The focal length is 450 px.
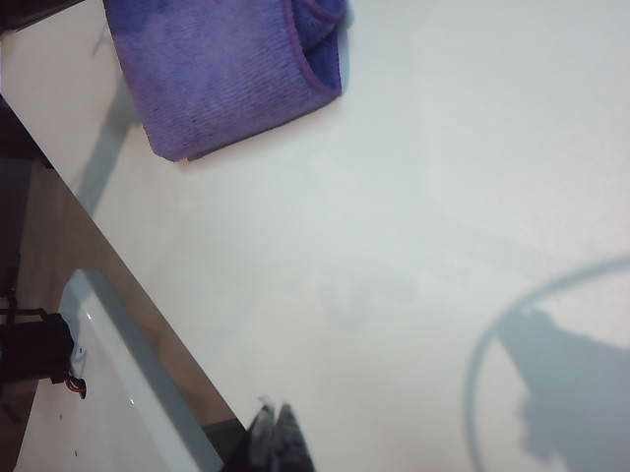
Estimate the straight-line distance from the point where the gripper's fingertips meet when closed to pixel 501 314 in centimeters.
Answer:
10.5

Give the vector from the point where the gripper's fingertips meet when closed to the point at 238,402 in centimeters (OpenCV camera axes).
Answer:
(-4.1, 6.6, 17.8)

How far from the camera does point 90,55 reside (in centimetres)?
42.9

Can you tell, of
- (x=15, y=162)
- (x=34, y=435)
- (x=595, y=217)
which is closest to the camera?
(x=595, y=217)

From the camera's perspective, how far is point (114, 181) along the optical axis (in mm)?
393

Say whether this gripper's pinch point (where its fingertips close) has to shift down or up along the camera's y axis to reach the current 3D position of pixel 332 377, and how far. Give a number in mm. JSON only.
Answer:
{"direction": "down", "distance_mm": 34}

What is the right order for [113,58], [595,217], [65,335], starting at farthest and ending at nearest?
[65,335], [113,58], [595,217]

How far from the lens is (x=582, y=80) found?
150 mm

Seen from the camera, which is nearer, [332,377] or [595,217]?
[595,217]

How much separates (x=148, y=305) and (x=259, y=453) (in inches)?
13.31

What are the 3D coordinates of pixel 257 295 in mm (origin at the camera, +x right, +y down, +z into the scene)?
(-37, 36, 263)

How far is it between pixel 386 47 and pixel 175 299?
224mm

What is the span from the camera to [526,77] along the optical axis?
16.2 centimetres

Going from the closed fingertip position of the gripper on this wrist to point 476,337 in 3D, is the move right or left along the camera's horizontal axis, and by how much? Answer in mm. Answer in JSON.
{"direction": "right", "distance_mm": 70}

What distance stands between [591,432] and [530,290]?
4.9 centimetres

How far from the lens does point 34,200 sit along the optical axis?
3.076 m

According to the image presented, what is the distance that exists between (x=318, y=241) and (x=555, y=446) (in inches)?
5.18

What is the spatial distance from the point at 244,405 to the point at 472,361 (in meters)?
0.152

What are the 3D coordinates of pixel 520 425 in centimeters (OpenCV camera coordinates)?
(7.3, 6.9, 16.4)

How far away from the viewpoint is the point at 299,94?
0.219 metres

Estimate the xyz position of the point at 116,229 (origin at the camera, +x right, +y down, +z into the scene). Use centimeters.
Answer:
(-17.7, -0.4, 39.1)

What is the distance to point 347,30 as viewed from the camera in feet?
0.712

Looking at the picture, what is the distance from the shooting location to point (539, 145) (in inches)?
6.25

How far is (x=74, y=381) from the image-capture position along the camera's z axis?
1.468 feet

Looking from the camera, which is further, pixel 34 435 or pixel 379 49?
pixel 34 435

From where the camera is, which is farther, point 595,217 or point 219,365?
point 219,365

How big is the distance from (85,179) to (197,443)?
270mm
